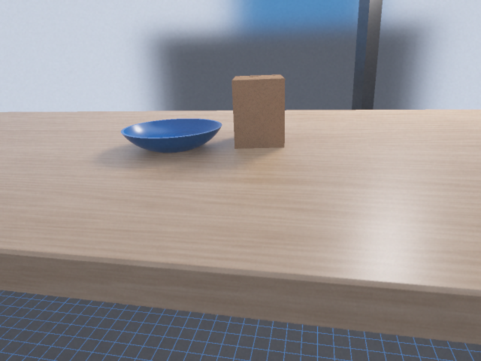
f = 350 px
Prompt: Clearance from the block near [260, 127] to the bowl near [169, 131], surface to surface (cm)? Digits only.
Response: 1.5

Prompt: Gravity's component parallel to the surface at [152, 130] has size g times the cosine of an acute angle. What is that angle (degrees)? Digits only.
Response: 46

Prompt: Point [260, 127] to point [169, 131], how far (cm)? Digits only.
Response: 13.0

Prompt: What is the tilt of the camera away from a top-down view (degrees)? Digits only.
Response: 70

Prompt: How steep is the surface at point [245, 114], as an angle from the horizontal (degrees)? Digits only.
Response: 90

